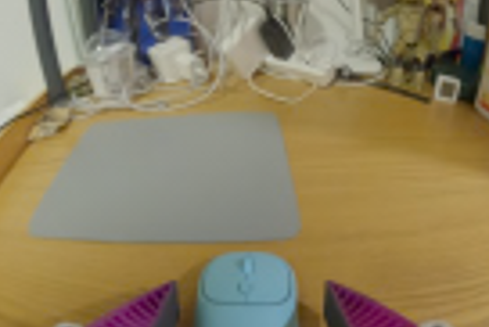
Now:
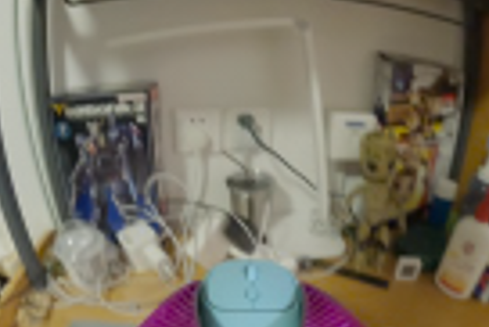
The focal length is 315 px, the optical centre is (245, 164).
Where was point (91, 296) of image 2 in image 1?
[116, 100]
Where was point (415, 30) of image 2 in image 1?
out of view
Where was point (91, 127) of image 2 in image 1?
out of view
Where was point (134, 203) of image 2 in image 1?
[167, 16]
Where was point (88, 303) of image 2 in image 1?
[111, 106]
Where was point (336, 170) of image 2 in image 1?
[367, 1]
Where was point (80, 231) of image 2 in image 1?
[111, 41]
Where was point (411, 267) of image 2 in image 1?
[450, 85]
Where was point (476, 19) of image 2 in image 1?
out of view
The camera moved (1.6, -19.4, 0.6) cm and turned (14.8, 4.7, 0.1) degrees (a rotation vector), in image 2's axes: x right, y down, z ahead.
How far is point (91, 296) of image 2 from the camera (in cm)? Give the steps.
In image 1: (116, 100)
Lens distortion: too large to triangulate
Depth ≈ 44.0 cm
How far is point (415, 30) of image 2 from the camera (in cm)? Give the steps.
In image 1: out of view, so can't triangulate
Depth ≈ 53.9 cm
